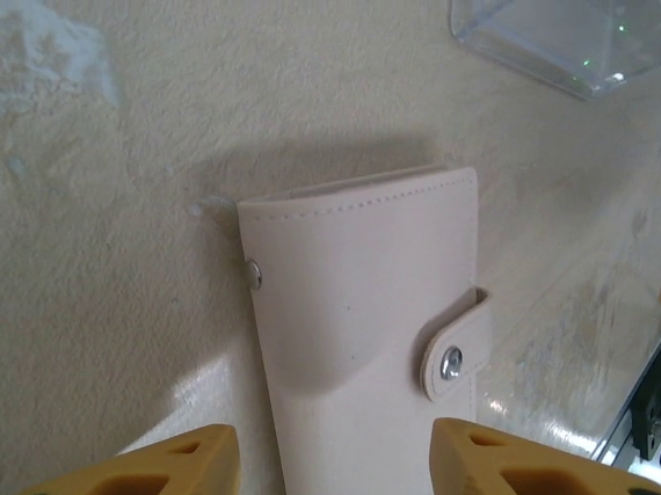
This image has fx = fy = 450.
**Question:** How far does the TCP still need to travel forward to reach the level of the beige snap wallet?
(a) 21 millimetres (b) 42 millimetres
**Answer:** a

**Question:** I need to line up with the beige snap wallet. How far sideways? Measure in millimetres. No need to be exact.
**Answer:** 7 millimetres to the right

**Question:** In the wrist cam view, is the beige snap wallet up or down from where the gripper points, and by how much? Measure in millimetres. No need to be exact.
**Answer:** 9 millimetres up

